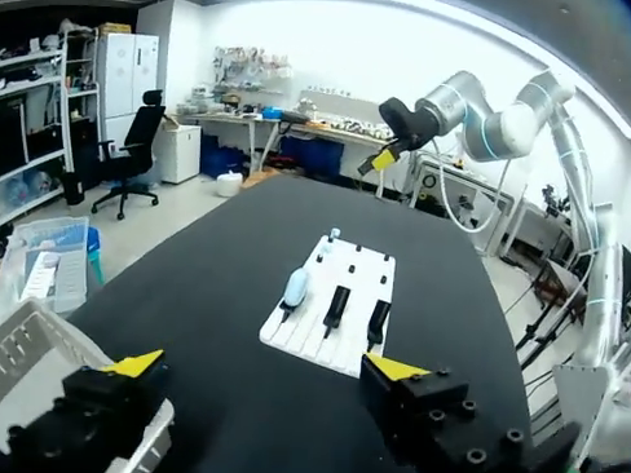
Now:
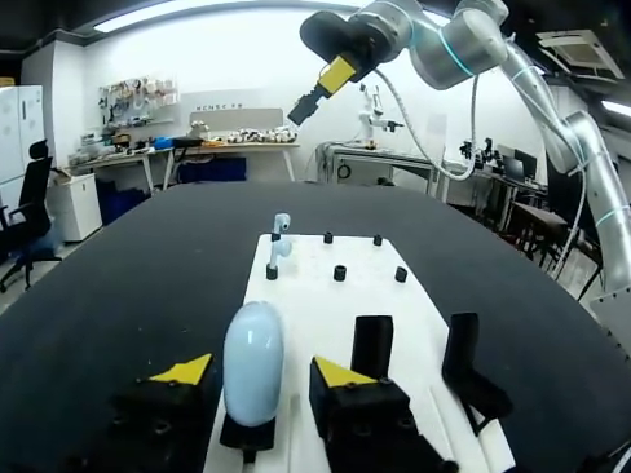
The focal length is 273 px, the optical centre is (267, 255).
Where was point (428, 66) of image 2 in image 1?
[471, 144]
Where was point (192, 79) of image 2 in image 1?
[306, 60]
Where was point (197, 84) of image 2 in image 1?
[310, 66]
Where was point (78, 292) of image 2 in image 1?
[214, 241]
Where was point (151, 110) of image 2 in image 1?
[264, 79]
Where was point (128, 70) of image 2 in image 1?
[245, 36]
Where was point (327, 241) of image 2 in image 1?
[357, 249]
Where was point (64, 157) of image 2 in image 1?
[172, 104]
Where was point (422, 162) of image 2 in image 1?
[500, 193]
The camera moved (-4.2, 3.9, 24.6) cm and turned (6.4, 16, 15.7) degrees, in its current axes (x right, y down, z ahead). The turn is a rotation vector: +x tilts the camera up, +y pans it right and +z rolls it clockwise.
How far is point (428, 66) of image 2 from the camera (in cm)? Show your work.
Same point in image 1: (471, 144)
Lens distortion: too large to triangulate
Depth by eye ≈ 30.5 cm
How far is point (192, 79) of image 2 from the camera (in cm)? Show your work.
Same point in image 1: (306, 60)
Lens distortion: too large to triangulate
Depth by eye ≈ 257.5 cm
